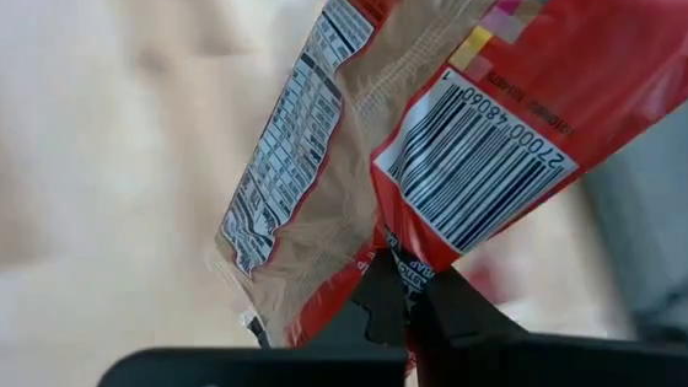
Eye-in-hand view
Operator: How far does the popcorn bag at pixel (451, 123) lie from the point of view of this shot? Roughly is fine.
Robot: roughly 9 centimeters
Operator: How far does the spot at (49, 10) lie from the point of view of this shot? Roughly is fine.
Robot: roughly 29 centimeters
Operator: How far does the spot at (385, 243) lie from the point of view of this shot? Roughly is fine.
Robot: roughly 10 centimeters
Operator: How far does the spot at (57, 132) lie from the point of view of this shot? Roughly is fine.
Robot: roughly 27 centimeters
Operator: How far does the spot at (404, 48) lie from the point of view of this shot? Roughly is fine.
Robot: roughly 10 centimeters
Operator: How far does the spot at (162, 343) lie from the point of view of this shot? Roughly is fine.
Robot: roughly 26 centimeters
